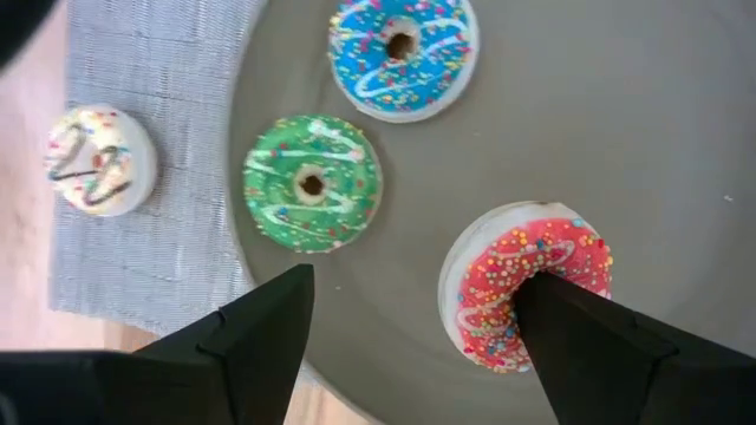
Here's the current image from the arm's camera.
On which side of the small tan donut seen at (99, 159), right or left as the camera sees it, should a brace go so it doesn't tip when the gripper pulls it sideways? right
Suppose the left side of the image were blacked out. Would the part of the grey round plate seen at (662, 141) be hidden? no
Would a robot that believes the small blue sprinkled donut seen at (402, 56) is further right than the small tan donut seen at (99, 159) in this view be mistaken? no
